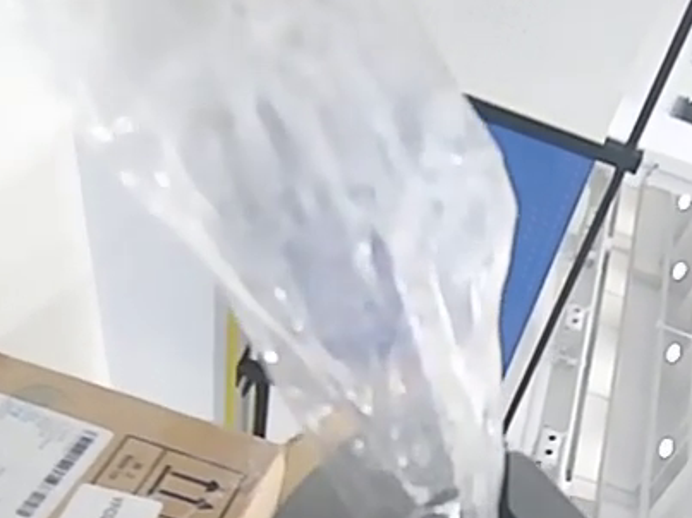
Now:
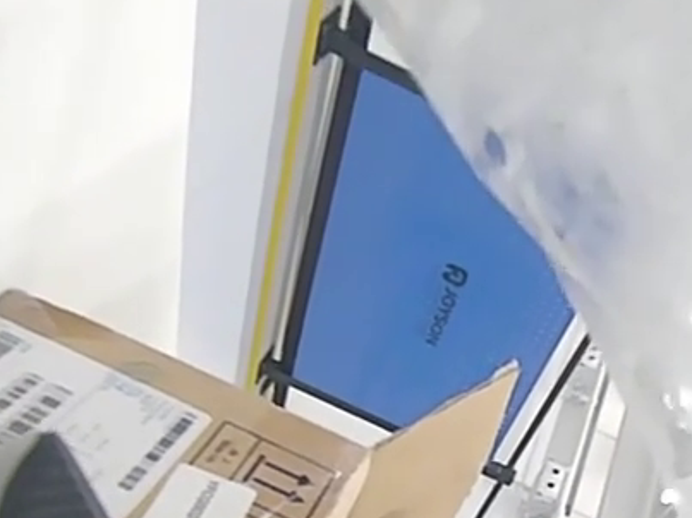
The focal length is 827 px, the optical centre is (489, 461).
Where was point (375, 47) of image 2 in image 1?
hidden
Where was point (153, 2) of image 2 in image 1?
[6, 19]
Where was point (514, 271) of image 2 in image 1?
hidden
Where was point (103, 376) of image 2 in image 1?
out of view
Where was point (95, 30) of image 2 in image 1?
out of view
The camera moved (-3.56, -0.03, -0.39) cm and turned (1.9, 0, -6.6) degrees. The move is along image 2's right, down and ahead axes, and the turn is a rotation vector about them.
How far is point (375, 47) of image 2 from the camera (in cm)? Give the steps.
Same point in image 1: hidden, so can't triangulate
Depth by eye ≈ 234.8 cm
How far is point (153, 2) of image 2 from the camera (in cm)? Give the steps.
Same point in image 1: (6, 19)
Lens distortion: too large to triangulate
Depth by eye ≈ 33.3 cm
